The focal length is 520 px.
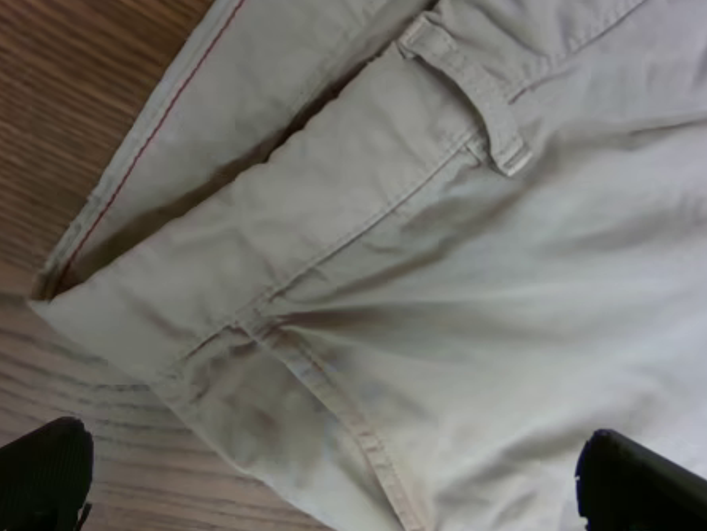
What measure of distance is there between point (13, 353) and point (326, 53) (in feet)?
0.48

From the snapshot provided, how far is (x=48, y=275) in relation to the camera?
0.17m

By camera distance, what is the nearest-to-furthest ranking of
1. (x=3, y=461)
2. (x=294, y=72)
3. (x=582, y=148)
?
(x=3, y=461) → (x=294, y=72) → (x=582, y=148)

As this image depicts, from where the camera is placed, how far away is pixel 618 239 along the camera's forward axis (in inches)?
7.64

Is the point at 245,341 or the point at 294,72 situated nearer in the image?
the point at 294,72

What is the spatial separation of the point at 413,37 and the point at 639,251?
116 millimetres

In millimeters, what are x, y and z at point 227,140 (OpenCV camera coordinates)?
(-40, -40, 163)

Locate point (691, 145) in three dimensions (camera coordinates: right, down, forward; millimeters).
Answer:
(122, -43, 188)

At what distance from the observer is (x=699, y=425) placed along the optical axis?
0.23 m

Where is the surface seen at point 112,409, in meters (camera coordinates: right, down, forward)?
(-0.088, 0.052, 0.184)

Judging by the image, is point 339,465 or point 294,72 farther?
point 339,465

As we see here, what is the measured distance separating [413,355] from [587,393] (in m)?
0.08

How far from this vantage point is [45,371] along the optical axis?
177 millimetres

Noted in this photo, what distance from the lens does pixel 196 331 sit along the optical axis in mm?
180

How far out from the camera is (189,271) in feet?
0.57

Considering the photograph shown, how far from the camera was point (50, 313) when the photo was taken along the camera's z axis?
17.1 cm

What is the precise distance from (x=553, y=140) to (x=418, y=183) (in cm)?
5.0

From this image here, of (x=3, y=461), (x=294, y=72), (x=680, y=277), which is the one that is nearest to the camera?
(x=3, y=461)

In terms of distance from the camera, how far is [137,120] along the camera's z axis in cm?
15.8

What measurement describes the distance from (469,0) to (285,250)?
0.324 ft

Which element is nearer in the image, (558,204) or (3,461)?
(3,461)

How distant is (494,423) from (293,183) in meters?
0.12

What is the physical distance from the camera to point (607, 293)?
20.0cm
